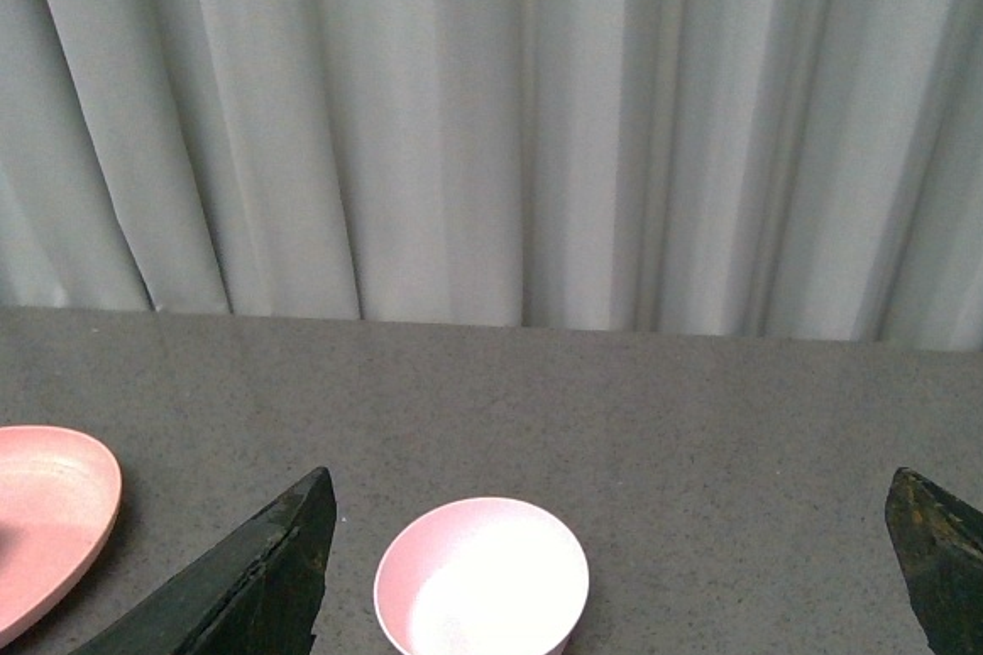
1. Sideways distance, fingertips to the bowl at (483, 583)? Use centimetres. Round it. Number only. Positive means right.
-5
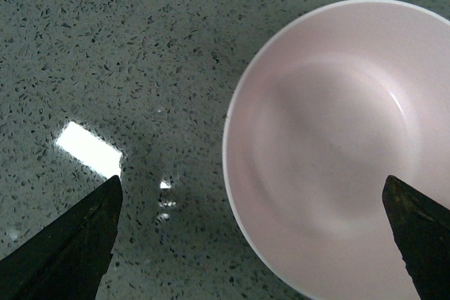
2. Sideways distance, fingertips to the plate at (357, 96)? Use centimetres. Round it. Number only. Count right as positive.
6
